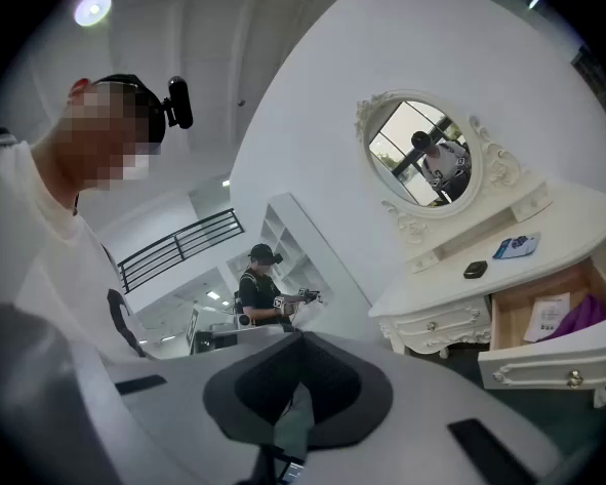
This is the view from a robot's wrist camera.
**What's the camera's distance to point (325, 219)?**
1.33 metres

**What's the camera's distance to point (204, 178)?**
3.78 metres

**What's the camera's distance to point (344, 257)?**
1.32 metres

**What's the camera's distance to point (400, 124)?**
0.60 metres

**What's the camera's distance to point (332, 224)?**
1.28 metres

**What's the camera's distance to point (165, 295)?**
2.38 metres

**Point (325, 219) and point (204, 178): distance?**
4.13 metres

